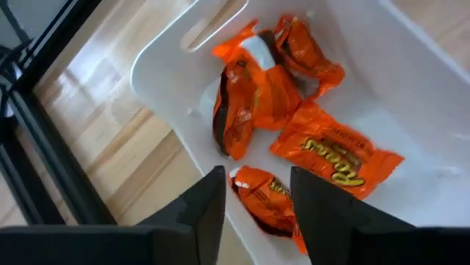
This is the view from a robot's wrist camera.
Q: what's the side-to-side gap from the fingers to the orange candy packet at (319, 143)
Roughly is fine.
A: I'd say 5 cm to the right.
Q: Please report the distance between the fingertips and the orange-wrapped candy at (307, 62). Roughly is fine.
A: Around 11 cm to the orange-wrapped candy at (307, 62).
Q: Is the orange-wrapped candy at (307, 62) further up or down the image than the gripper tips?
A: In the image, the orange-wrapped candy at (307, 62) appears further up.
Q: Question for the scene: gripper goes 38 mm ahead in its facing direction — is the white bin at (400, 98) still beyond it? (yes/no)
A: Yes.
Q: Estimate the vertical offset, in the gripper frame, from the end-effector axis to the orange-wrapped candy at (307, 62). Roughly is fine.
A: It's 5 cm up in the gripper's frame.
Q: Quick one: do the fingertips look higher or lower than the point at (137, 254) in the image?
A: The fingertips are higher in the image.
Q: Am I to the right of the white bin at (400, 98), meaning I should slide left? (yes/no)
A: No.
